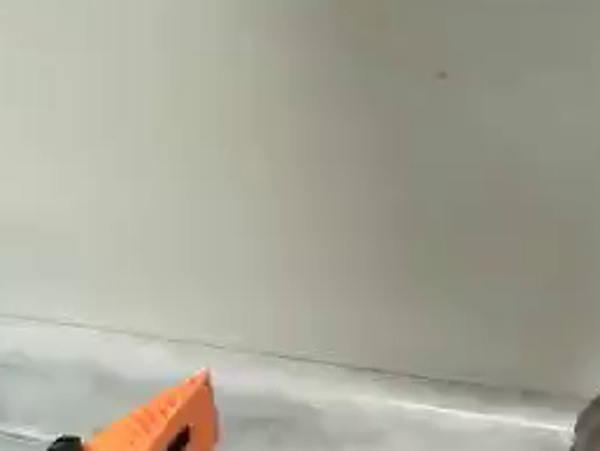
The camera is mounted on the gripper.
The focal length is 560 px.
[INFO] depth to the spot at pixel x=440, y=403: 0.35 m.
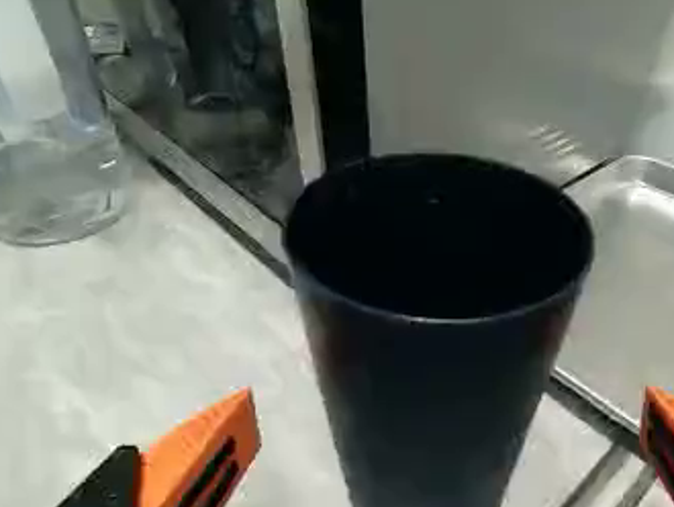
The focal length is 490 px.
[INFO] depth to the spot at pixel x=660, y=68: 0.46 m.
